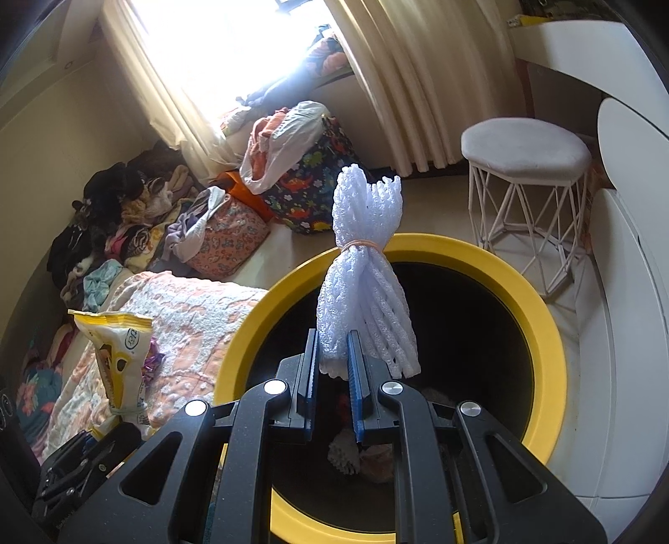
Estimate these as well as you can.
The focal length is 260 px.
> So is pixel (187, 230) further from the camera than 80 cm, would you say? Return a boolean.
true
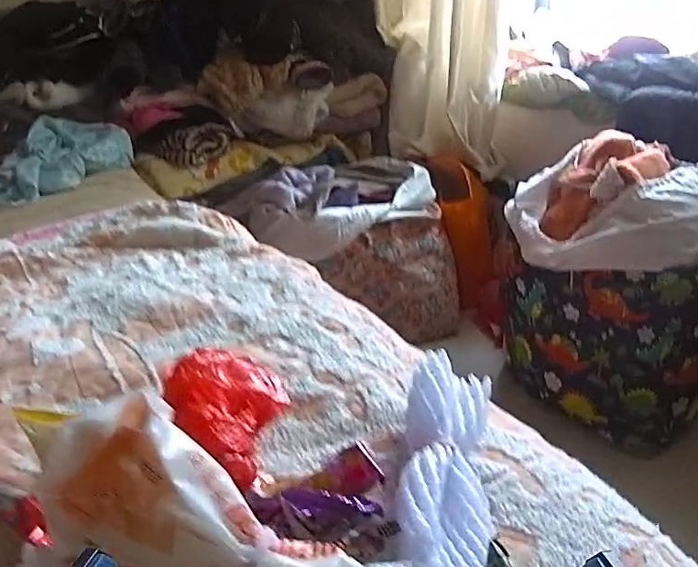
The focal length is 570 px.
> So is pixel (452, 246) further from the camera than 88 cm, would you say? Return a boolean.
true
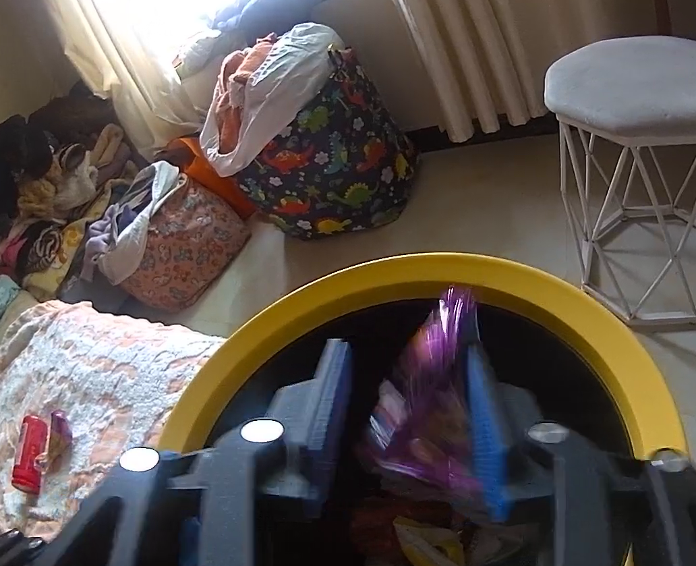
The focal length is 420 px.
> So is pixel (440, 348) further from the camera than 20 cm, would you say? Return a boolean.
false
